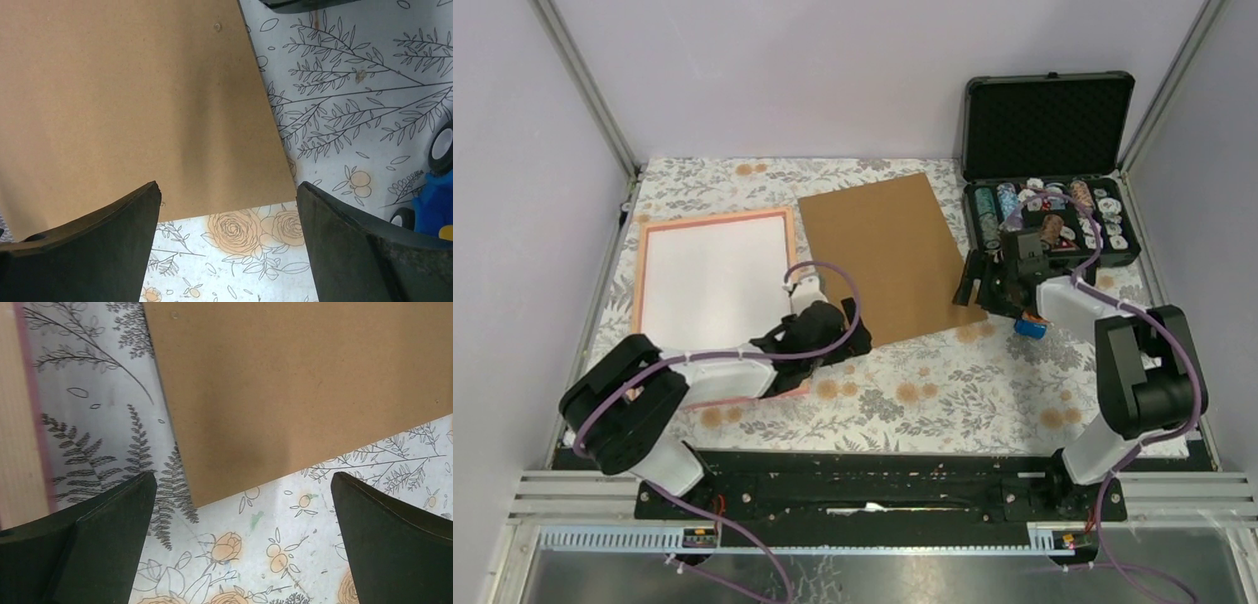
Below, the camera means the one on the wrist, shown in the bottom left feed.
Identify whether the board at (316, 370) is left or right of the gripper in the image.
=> right
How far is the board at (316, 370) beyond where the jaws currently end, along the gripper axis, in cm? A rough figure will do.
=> 8 cm
